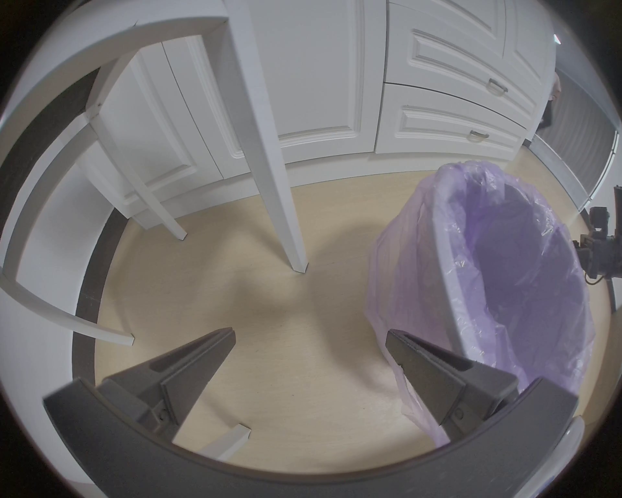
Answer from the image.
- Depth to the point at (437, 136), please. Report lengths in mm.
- 355 mm.
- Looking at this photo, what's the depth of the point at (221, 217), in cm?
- 44.2 cm.
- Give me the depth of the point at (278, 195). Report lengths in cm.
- 16.3 cm.
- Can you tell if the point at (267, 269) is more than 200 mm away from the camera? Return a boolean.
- True
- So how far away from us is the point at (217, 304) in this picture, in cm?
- 31.1 cm.
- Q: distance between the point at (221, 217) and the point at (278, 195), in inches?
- 14.1 in.
